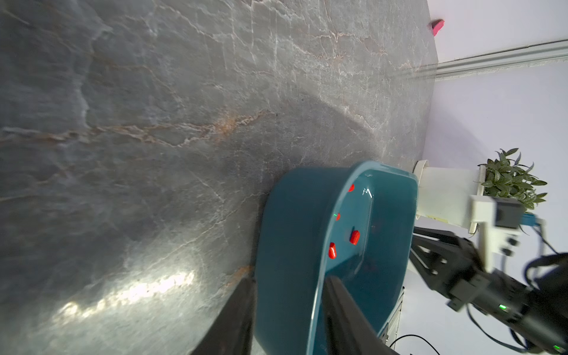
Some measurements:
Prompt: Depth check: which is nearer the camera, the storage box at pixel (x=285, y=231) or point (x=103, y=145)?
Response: Going with point (x=103, y=145).

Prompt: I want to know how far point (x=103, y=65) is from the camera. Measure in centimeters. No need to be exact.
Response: Approximately 8 cm.

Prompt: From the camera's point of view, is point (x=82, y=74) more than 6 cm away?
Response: Yes.

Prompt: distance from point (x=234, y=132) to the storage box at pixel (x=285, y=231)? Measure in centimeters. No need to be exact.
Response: Looks like 7 cm.

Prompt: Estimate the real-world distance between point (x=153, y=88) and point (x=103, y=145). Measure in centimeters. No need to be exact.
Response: About 3 cm.

